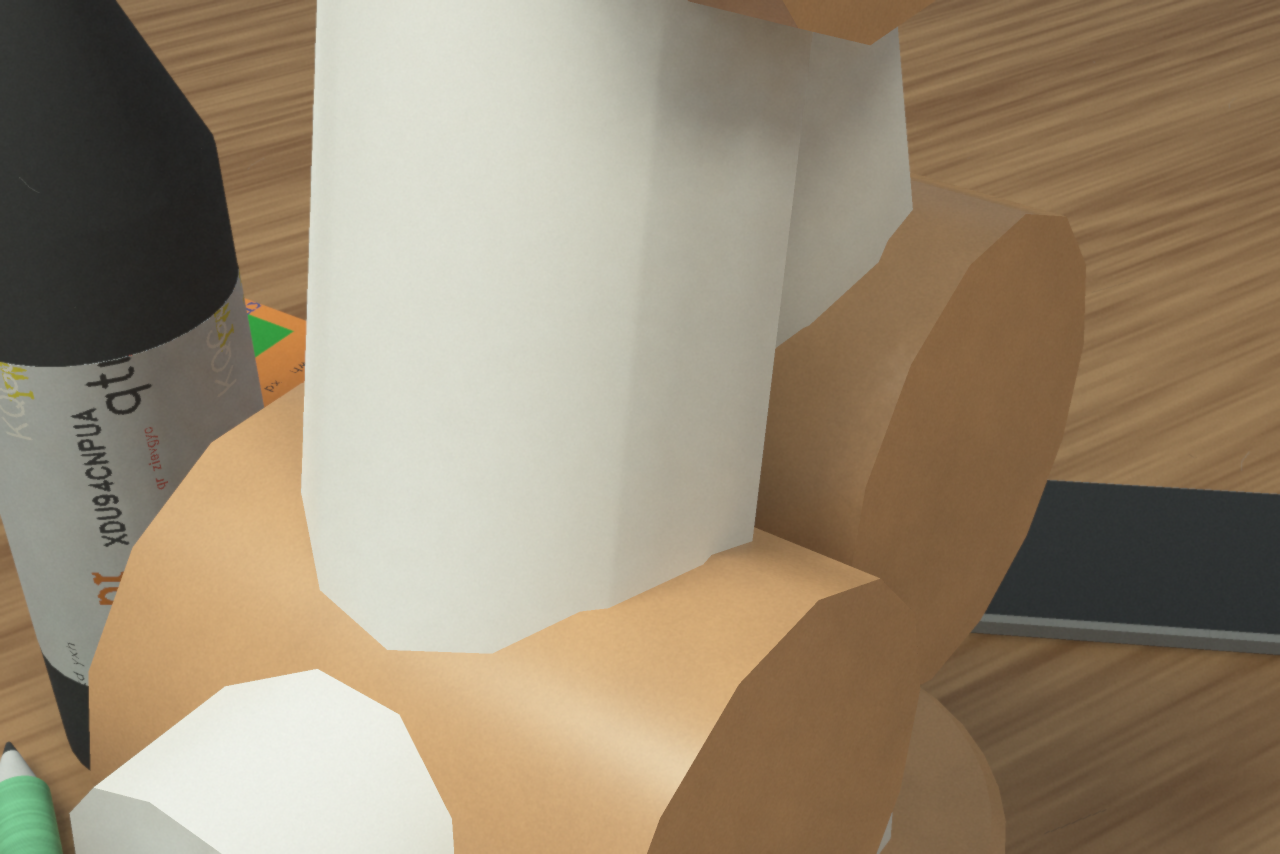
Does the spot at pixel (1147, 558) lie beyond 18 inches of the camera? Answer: yep
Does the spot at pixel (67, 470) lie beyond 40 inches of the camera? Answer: nope
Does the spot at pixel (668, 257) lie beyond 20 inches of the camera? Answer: nope
